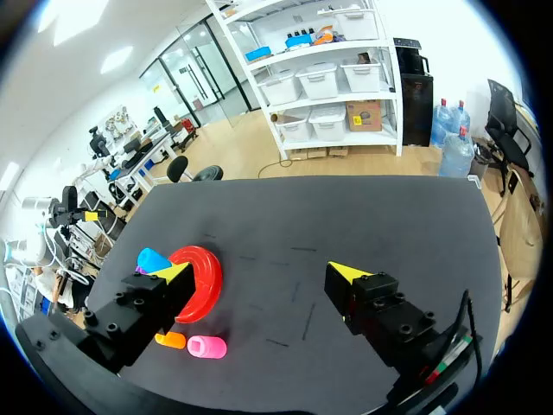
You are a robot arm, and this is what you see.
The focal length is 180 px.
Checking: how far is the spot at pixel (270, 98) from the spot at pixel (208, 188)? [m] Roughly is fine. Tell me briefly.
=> Roughly 1.1 metres in a straight line.
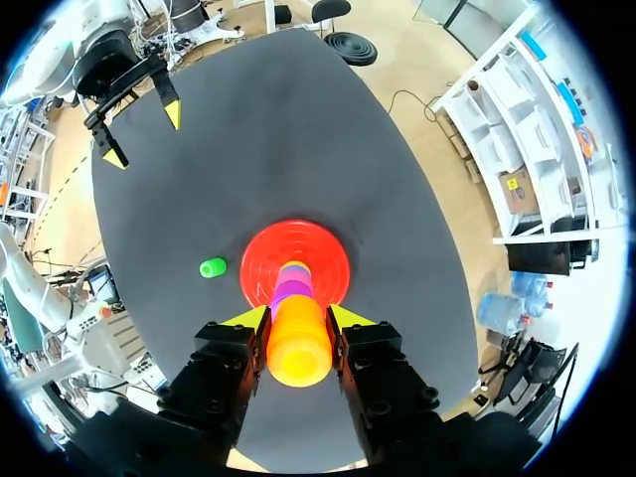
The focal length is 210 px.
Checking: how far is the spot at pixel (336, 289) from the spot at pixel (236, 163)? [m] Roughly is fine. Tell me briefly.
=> Roughly 0.3 metres in a straight line.
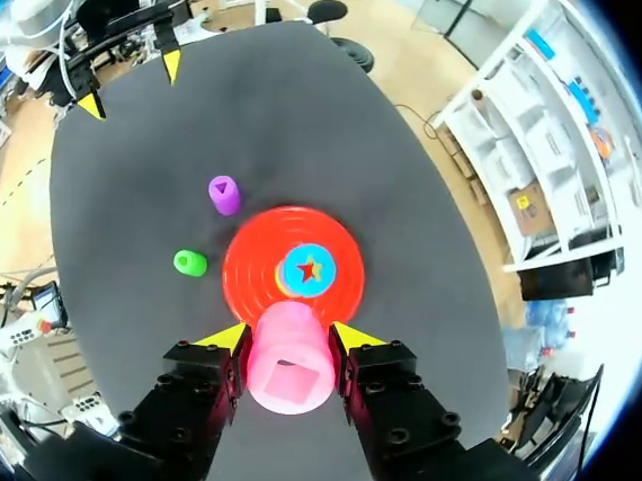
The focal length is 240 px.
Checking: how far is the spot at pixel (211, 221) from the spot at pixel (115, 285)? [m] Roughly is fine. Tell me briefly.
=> Roughly 0.2 metres in a straight line.
